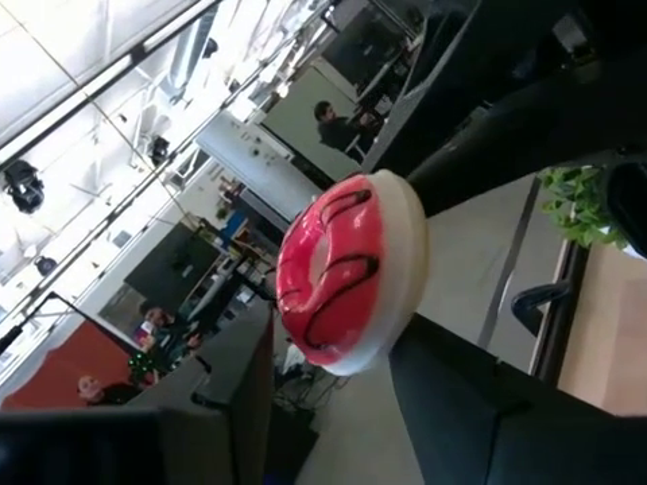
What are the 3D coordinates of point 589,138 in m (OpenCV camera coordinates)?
(0.062, -0.024, 0.105)

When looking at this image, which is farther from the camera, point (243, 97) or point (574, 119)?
point (243, 97)

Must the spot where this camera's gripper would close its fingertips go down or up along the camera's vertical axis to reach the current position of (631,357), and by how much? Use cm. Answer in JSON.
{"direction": "down", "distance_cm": 9.5}

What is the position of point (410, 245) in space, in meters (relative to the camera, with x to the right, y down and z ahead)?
(0.017, 0.001, 0.087)

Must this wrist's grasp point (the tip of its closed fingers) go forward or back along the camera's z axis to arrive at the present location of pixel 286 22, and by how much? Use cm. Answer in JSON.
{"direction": "forward", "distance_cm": 466.3}

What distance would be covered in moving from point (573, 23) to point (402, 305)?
82mm

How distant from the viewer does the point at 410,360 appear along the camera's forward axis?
9.1 centimetres

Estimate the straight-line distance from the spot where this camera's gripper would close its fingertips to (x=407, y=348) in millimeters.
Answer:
23

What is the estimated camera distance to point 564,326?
0.542m

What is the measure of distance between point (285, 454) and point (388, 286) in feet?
9.196

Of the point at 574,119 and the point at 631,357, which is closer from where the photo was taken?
the point at 574,119

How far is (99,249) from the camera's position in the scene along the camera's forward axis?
441.7 cm

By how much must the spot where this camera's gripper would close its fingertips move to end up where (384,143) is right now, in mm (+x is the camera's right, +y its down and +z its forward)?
(13, -46, 6)

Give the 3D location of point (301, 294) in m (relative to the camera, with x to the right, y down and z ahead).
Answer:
(-0.005, 0.011, 0.096)

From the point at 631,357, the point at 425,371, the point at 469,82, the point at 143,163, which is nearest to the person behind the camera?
the point at 425,371

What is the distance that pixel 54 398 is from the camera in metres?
3.113

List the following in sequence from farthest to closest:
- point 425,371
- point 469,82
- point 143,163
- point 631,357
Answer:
point 143,163 > point 631,357 > point 469,82 > point 425,371

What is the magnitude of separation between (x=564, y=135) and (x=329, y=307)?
6.9 centimetres

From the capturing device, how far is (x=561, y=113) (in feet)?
0.340

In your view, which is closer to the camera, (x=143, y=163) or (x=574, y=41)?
(x=574, y=41)

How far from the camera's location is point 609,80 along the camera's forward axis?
0.332ft

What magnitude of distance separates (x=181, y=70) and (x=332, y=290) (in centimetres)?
502.1

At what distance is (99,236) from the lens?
444.0cm

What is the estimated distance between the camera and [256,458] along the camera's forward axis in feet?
0.262

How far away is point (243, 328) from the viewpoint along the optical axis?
8.8 cm

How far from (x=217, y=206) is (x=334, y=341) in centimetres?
470.3
